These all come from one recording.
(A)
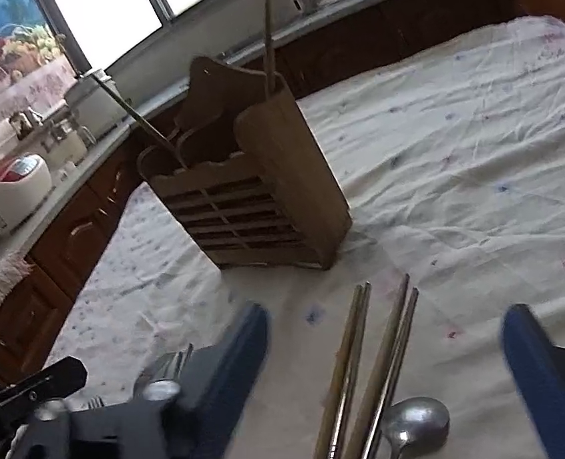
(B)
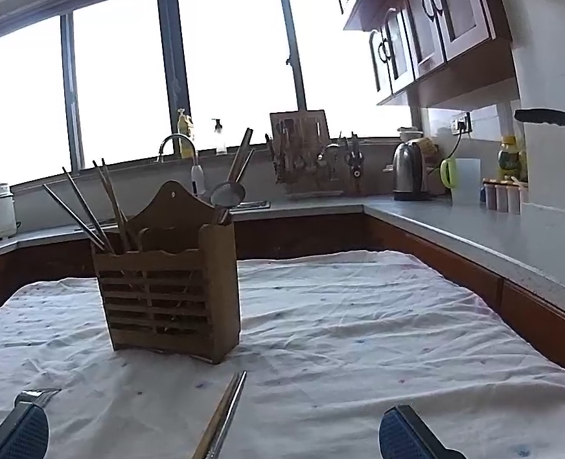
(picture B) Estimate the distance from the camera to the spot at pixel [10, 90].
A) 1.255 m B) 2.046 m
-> B)
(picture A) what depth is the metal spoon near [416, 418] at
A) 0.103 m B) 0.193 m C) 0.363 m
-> B)
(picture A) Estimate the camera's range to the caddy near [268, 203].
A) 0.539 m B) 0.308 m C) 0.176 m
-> B)
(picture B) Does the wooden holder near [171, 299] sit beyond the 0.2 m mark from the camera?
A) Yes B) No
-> A)
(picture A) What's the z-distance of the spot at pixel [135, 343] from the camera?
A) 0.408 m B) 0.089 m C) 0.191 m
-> A)
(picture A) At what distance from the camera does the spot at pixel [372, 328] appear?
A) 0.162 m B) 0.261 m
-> B)
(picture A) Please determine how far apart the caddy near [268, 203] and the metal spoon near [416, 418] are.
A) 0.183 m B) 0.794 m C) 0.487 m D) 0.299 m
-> A)
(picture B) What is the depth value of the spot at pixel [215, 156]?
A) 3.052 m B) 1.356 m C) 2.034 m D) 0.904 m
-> C)
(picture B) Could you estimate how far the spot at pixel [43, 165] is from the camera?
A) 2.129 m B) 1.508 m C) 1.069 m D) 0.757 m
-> A)
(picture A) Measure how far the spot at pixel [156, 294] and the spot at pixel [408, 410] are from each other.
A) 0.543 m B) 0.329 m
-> B)
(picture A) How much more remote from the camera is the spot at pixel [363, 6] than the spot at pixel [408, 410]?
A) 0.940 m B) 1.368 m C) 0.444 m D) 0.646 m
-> A)
